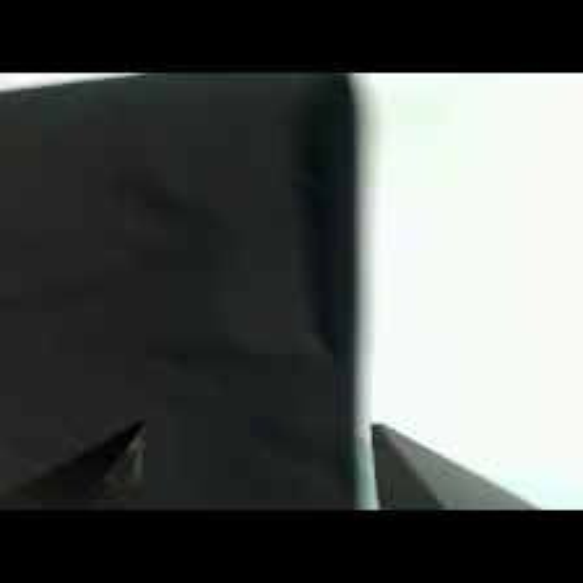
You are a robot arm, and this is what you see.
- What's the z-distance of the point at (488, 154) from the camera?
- ~20.7 cm
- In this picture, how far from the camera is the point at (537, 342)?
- ~22.9 cm
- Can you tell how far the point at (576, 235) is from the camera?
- ~20.5 cm
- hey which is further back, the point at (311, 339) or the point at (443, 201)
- the point at (311, 339)
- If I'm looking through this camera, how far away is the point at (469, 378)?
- ~25.1 cm
